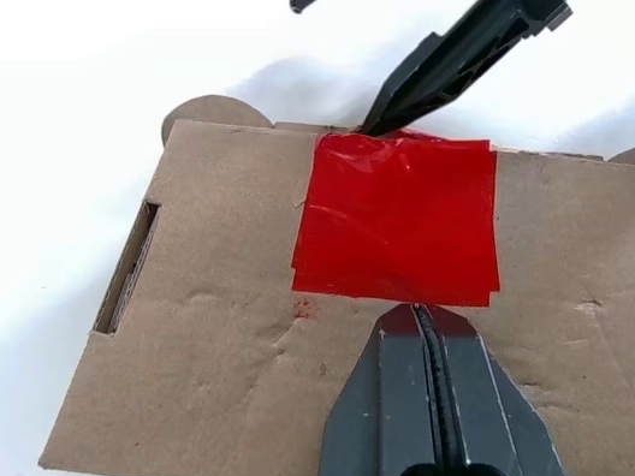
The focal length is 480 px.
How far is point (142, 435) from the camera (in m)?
0.094
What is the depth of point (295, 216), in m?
0.122
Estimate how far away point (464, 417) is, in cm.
6.3
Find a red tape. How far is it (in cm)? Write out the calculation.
Location: (397, 227)
Edge pixels: (304, 210), (492, 225)
Apparent span = sqrt((492 - 304)^2 + (225 - 210)^2) = 189 px
True span ≈ 4.9 cm
Distance from the camera = focal length * true span / apparent span = 480 * 4.9 / 189 = 12.4 cm
